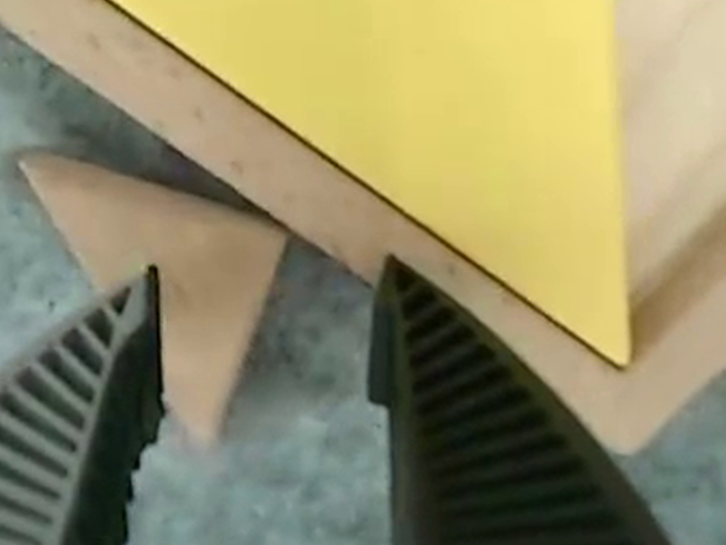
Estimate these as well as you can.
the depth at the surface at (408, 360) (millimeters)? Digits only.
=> 107
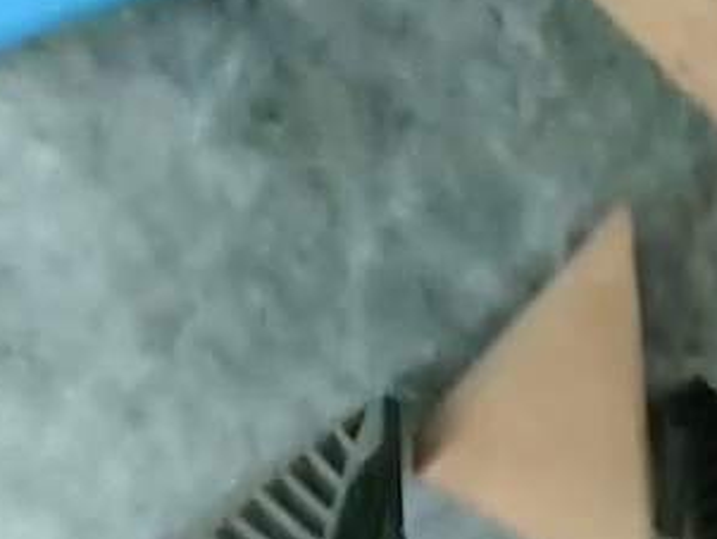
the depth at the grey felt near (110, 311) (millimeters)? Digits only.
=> 120
